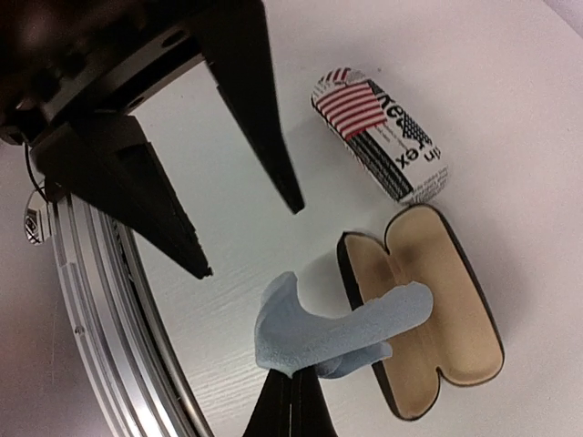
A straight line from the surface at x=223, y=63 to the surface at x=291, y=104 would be 26.0 cm long.
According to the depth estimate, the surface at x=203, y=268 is 11.8 cm from the camera.
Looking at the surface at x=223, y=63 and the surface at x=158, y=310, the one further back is the surface at x=158, y=310.
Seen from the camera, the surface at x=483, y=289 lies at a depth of 24.1 cm.
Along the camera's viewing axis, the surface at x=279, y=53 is 35.0 cm out.
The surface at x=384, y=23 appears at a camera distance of 33.5 cm.
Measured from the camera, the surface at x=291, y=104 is 32.6 cm away.
